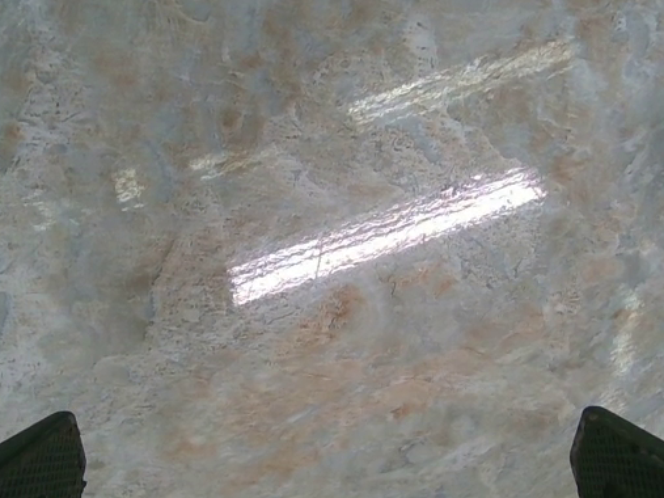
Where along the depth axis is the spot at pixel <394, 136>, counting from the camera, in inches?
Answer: 5.4 in
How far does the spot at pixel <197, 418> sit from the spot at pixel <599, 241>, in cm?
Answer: 15.0 cm
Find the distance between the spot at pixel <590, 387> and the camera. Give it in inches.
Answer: 8.9 in
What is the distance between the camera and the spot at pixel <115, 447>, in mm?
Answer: 167 mm
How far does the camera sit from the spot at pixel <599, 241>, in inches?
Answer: 7.0 in
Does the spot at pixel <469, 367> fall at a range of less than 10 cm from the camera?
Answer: no
